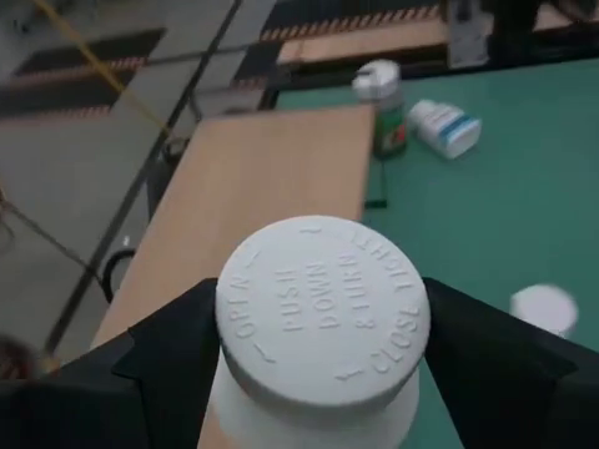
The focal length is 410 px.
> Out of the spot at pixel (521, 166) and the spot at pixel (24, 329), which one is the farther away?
The spot at pixel (24, 329).
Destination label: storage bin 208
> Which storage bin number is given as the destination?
The destination is storage bin 208.
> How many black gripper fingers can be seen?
Two black gripper fingers can be seen.
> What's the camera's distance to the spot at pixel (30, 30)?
3983 mm.
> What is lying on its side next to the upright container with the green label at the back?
A small white bottle with a blue-marked label is lying next to it.
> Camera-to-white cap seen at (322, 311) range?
90 mm.
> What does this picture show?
A gripper's black fingers are around a white bottle with a push-down cap, above a green surface with a tan board and other small containers.
